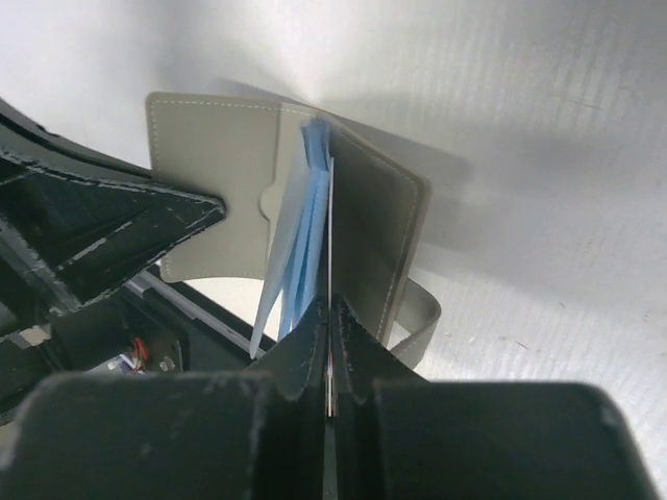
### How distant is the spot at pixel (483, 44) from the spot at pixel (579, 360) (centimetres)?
12.3 cm

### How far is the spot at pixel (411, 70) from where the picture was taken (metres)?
0.158 m

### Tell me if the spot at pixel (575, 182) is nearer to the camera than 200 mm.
yes

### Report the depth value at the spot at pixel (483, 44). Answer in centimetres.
13.8 cm

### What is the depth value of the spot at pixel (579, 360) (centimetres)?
15.2 cm

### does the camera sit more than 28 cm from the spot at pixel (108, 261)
no

